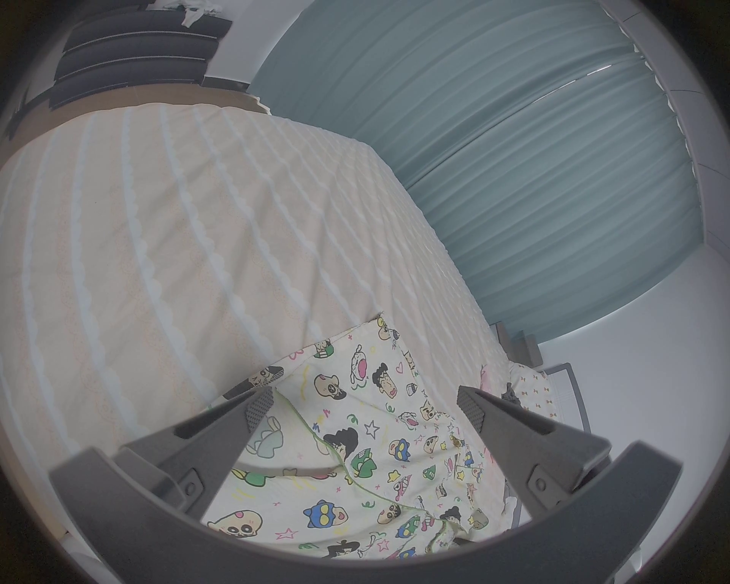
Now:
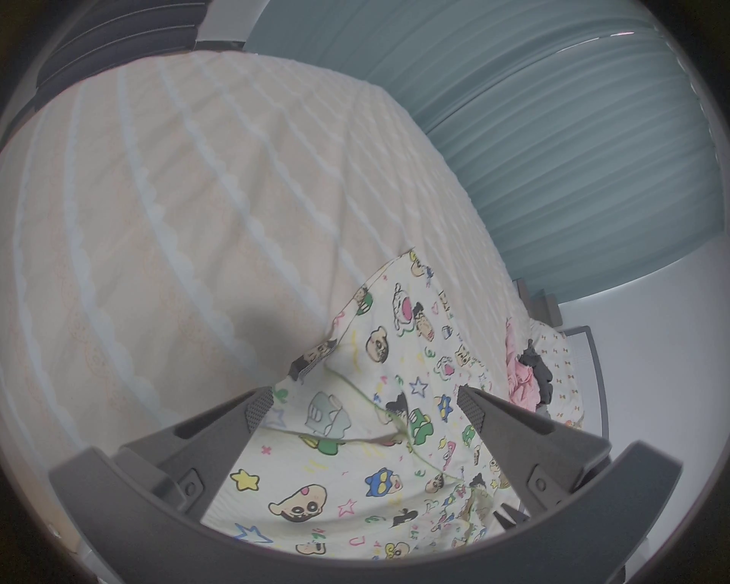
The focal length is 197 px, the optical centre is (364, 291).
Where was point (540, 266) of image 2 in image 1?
[518, 309]
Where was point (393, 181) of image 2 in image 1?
[367, 247]
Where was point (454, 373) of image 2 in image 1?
[418, 425]
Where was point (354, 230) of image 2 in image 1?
[324, 302]
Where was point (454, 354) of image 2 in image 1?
[418, 409]
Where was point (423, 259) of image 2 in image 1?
[390, 323]
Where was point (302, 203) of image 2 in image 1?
[279, 280]
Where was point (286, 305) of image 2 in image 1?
[260, 374]
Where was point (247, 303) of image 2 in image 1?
[229, 372]
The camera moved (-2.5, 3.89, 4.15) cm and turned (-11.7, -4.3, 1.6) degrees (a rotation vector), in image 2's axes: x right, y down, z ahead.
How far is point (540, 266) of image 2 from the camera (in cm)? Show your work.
In image 1: (518, 309)
Lens distortion: too large to triangulate
Depth by eye ≈ 121.6 cm
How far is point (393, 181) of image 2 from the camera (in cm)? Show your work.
In image 1: (367, 247)
Lens distortion: too large to triangulate
Depth by eye ≈ 37.6 cm
